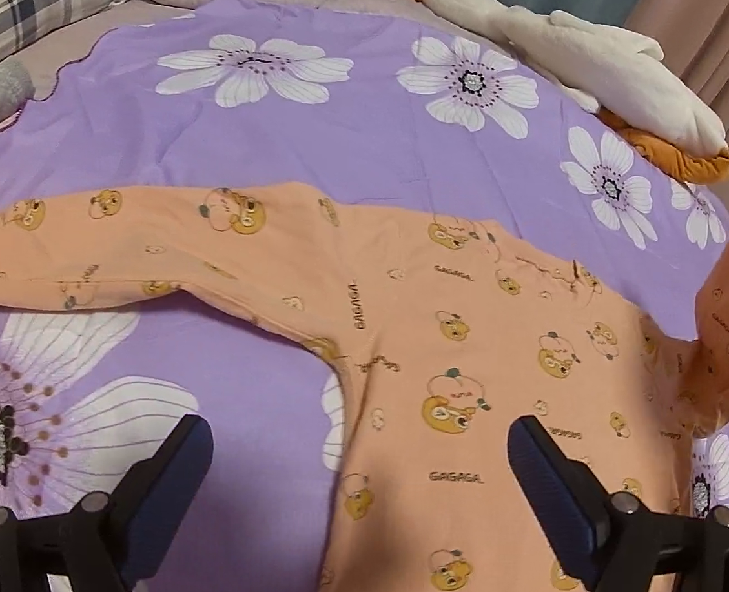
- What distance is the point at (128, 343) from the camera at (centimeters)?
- 19.3 centimeters
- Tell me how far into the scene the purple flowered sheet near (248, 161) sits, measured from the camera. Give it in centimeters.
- 31.3 centimeters
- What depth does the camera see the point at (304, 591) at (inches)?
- 5.9 inches
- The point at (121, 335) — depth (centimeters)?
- 19.3 centimeters
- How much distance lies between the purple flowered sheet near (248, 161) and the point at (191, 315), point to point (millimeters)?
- 158 millimeters
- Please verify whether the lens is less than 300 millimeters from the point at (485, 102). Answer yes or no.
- no
